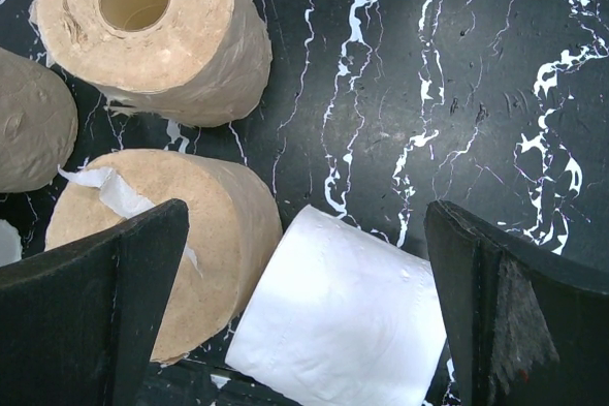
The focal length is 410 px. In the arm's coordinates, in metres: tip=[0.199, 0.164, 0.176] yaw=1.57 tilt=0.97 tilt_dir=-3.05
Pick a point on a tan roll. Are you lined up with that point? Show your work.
Tan roll: at (36, 111)
Where the gripper would land if lowered straight down: (338, 202)
Gap right in the image ≈ -0.209 m
Gap up in the image ≈ 0.063 m
Image right, in the arm's axes = (cos(yaw), sin(yaw)) = (cos(1.57), sin(1.57)) = (0.001, 1.000)
Image up, in the arm's axes = (-sin(yaw), cos(yaw)) = (-1.000, 0.001)
Move = gap right · image right + gap up · image up = -0.209 · (0.001, 1.000) + 0.063 · (-1.000, 0.001) = (-0.063, -0.209) m
Goal = tip + move = (0.199, 0.164) + (-0.063, -0.209) = (0.136, -0.045) m
Distance to move = √((-0.063)² + (-0.209)²) = 0.218 m
Lined up (within 0.02 m)? 0.218 ≥ 0.02, so no
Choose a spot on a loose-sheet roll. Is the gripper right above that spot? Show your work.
Loose-sheet roll: at (145, 10)
Where the gripper would land if lowered straight down: (338, 202)
Gap right in the image ≈ -0.112 m
Gap up in the image ≈ 0.116 m
Image right, in the arm's axes = (cos(yaw), sin(yaw)) = (cos(1.57), sin(1.57)) = (0.001, 1.000)
Image up, in the arm's axes = (-sin(yaw), cos(yaw)) = (-1.000, 0.001)
Move = gap right · image right + gap up · image up = -0.112 · (0.001, 1.000) + 0.116 · (-1.000, 0.001) = (-0.116, -0.112) m
Goal = tip + move = (0.199, 0.164) + (-0.116, -0.112) = (0.083, 0.052) m
Distance to move = √((-0.116)² + (-0.112)²) = 0.161 m
Lined up (within 0.02 m)? 0.161 ≥ 0.02, so no
